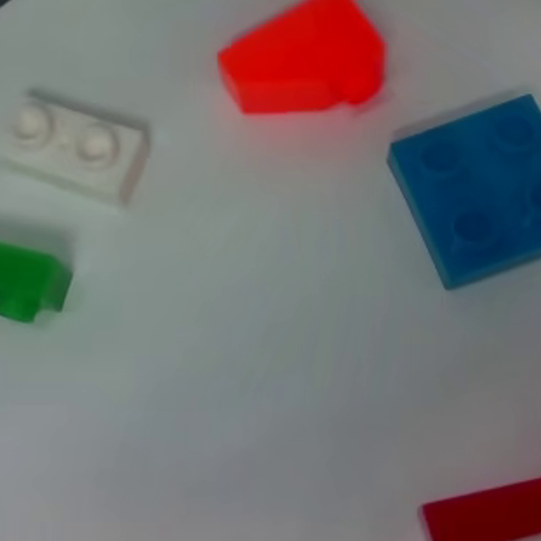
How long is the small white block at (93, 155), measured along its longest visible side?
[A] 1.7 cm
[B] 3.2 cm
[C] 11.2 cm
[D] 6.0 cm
B
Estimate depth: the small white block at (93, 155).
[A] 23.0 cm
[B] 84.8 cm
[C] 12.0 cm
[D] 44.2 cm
A
